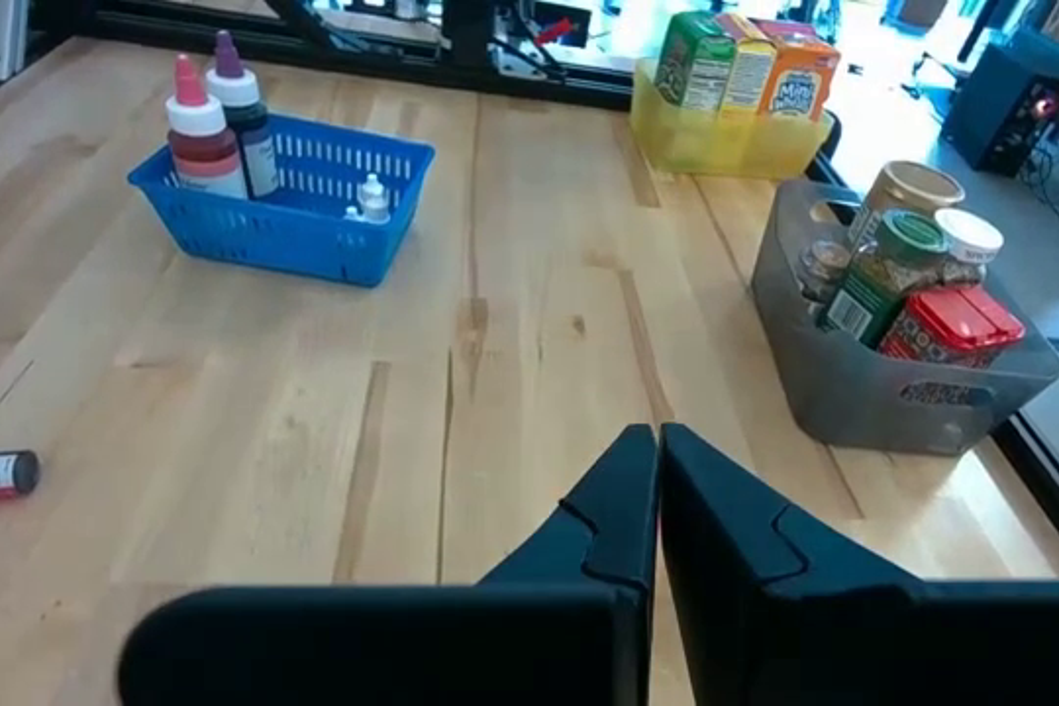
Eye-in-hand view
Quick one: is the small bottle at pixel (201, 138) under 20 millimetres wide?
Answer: Nope
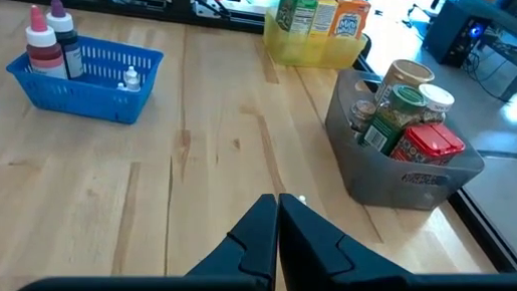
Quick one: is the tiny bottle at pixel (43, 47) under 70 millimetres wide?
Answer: Yep
